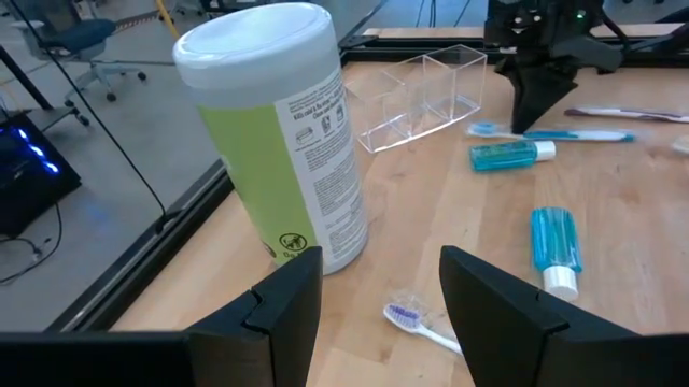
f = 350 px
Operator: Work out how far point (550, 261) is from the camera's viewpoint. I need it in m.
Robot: 0.281 m
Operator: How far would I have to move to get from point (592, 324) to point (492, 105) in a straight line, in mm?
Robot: 489 mm
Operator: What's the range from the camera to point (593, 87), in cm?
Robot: 49.0 cm
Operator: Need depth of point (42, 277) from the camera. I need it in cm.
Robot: 154.3 cm
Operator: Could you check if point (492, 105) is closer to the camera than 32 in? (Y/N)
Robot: Y
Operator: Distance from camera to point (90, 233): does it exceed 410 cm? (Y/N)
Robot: N
